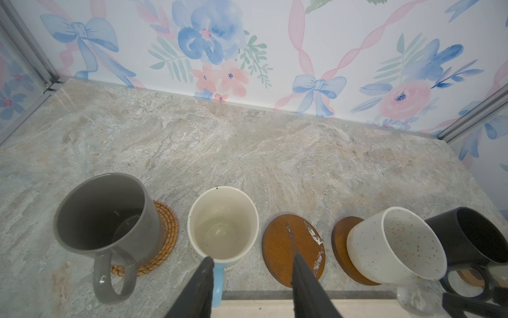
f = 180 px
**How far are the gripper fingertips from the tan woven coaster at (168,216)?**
25.1 cm

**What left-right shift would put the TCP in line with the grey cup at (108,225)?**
19.4 cm to the left

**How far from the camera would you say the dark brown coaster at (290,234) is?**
31.4 cm

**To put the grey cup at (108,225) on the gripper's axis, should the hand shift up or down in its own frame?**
down

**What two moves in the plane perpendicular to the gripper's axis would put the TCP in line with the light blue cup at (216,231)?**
5.4 cm to the left, 13.9 cm down

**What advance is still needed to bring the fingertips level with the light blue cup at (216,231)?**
15.7 cm

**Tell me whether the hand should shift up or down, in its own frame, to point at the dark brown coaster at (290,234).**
down

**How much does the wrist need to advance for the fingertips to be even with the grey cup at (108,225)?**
12.5 cm

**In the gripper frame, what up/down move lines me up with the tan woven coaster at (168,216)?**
12.3 cm down

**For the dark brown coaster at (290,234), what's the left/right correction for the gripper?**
7.4 cm to the right

